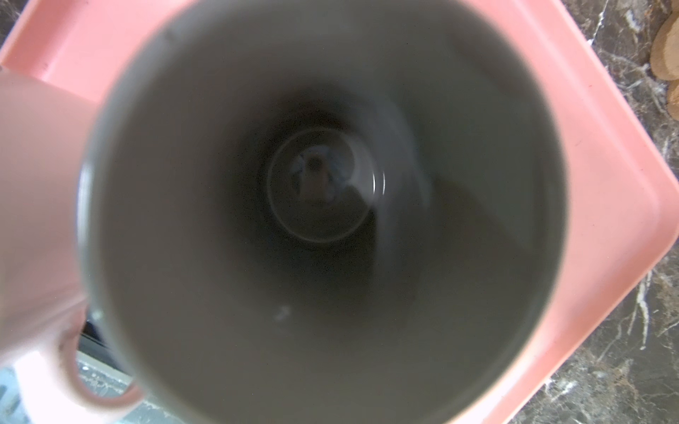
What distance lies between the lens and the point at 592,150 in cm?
16.6

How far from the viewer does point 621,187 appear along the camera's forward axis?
17.4cm

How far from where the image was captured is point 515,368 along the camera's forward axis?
0.645ft

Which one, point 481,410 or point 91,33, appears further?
point 481,410

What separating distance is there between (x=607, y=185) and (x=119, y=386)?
36.4 centimetres

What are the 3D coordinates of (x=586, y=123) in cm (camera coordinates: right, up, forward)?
(16.9, 5.6, 16.2)

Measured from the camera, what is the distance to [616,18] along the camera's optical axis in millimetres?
155

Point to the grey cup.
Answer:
[323,256]

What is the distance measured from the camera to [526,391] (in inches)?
7.54

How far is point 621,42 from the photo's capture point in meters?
0.158

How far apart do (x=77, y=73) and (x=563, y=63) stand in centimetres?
27.9

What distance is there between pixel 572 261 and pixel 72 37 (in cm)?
34.1

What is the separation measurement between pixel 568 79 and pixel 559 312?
0.163 metres

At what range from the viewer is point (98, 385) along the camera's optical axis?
15.5cm

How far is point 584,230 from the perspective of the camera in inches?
7.02

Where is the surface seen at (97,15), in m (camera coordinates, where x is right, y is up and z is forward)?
(-0.121, 0.092, 0.119)

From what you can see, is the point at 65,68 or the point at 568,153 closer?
the point at 65,68

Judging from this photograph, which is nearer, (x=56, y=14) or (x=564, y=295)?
(x=56, y=14)
